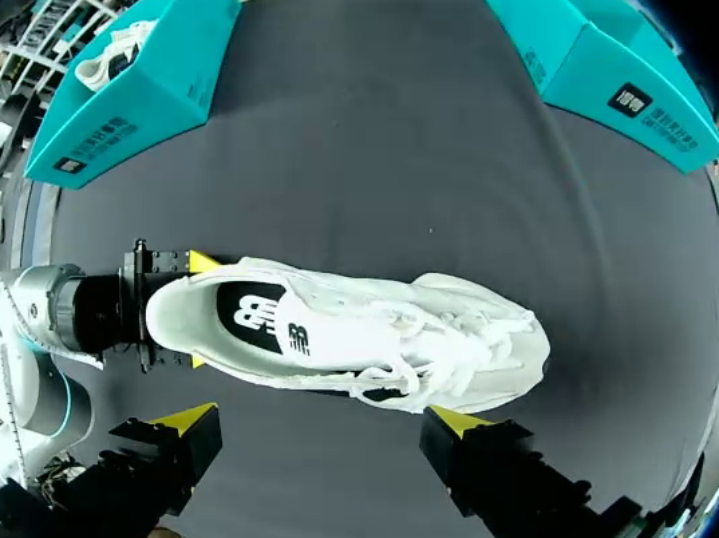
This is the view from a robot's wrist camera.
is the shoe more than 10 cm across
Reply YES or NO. NO
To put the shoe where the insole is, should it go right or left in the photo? left
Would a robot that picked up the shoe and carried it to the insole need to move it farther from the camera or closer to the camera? farther
